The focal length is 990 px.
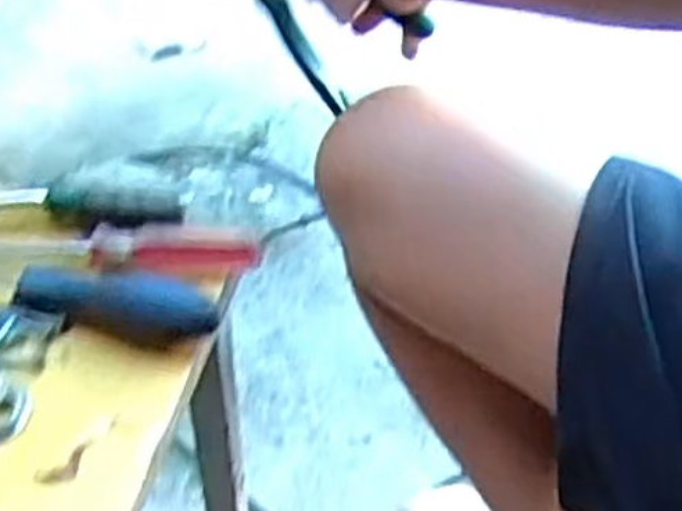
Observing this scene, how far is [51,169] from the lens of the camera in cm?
123.7

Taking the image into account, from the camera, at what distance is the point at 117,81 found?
1.36 metres

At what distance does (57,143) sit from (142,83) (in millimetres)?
188

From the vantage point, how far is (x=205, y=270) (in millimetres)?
511

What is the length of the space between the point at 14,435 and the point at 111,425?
0.138 ft

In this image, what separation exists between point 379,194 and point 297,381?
0.45m

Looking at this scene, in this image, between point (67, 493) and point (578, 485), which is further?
point (578, 485)

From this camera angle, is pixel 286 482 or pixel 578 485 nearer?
pixel 578 485

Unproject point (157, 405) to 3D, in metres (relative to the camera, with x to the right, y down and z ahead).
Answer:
(-0.086, 0.071, 0.475)

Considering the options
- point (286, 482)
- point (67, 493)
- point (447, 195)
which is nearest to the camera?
point (67, 493)

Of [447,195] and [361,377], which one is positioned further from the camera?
[361,377]

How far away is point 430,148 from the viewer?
1.927 ft

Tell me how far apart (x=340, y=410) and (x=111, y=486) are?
53.1cm

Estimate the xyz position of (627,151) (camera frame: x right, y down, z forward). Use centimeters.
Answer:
(16.2, -5.9, 55.3)

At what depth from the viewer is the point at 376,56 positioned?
2.345ft

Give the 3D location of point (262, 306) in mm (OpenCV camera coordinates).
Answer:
(-81, 54, 1047)

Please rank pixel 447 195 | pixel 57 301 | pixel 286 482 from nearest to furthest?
1. pixel 57 301
2. pixel 447 195
3. pixel 286 482

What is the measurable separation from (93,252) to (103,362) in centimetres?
5.8

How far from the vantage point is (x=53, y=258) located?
1.673ft

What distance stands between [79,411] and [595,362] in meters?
0.26

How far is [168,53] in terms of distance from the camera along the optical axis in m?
1.35

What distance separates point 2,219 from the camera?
1.741 feet

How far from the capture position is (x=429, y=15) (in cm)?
62.0
